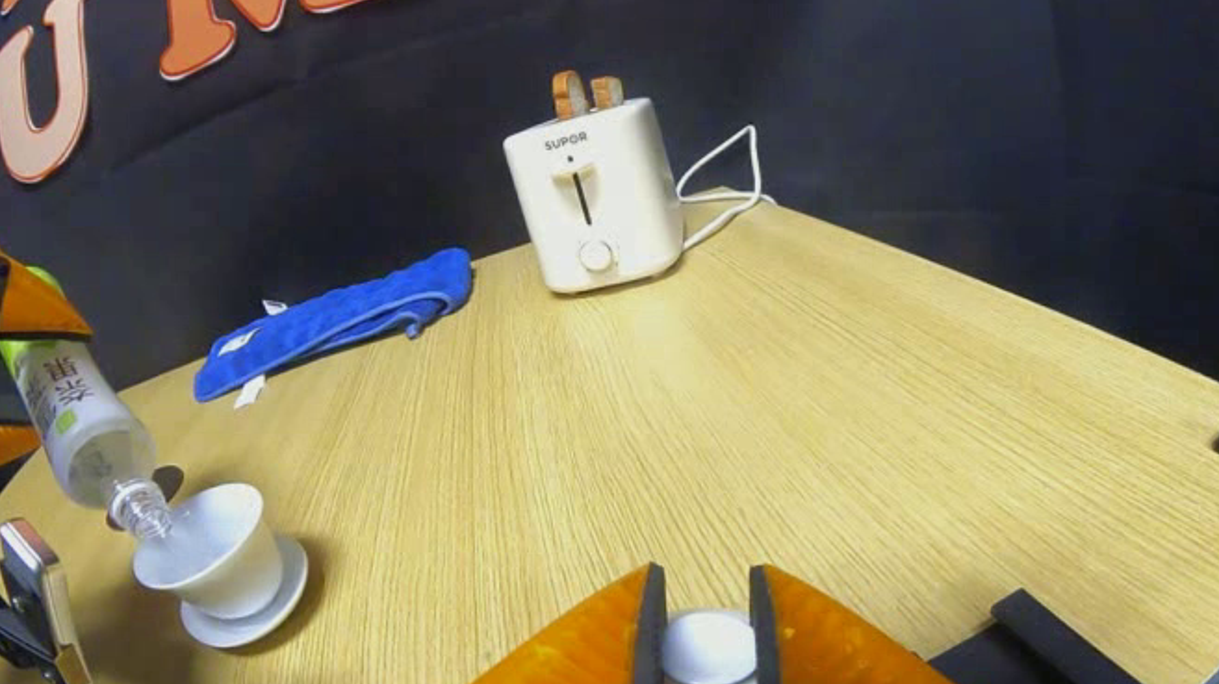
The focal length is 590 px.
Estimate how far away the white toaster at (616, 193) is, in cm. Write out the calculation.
Real size ≈ 14.6 cm
Edge pixels: (523, 220), (671, 178)
Size in pixels = sqrt((671 - 523)^2 + (220 - 178)^2) = 154 px
Depth = focal length * real size / size in pixels = 590 * 14.6 / 154 = 55.9 cm
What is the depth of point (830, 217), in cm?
88.8
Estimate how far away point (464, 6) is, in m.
0.616
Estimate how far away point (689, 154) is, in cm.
83.3
